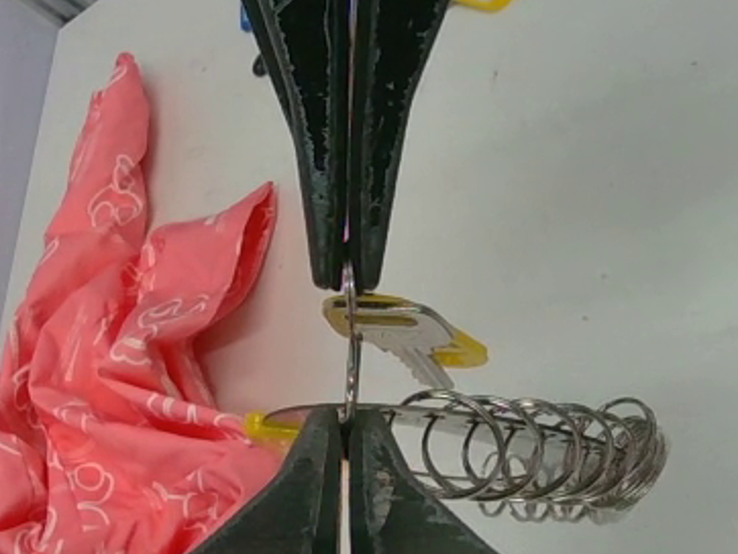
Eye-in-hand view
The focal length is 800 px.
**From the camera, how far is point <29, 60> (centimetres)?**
83.4

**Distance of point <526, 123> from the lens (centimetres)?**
41.7

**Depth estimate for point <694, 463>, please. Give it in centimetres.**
30.5

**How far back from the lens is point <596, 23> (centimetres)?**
41.4

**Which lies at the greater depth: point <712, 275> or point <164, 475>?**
point <164, 475>

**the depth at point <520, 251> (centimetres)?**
39.0

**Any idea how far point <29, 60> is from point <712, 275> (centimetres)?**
74.2

